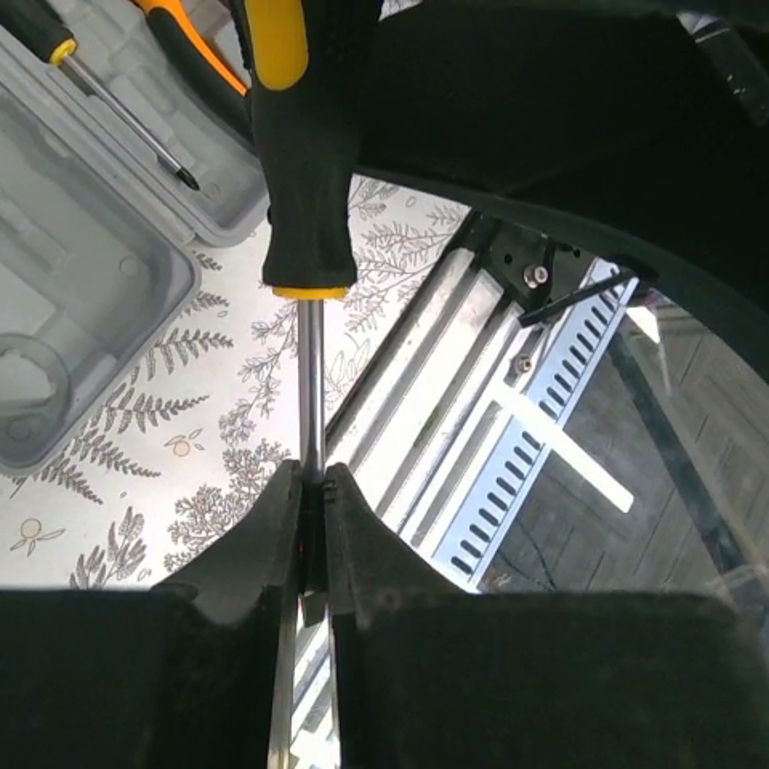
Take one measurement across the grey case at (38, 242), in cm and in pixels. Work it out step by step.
Real size: about 16.1 cm
Edges: (38, 61), (38, 465)
Size in pixels = 465 - 61 = 404 px
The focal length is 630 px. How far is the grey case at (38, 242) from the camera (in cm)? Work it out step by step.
Depth = focal length * real size / size in pixels = 630 * 16.1 / 404 = 25.1 cm
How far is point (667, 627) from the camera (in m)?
0.032
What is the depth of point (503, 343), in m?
0.379
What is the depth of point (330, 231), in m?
0.104
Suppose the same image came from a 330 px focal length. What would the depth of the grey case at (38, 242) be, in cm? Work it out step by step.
Depth = focal length * real size / size in pixels = 330 * 16.1 / 404 = 13.2 cm
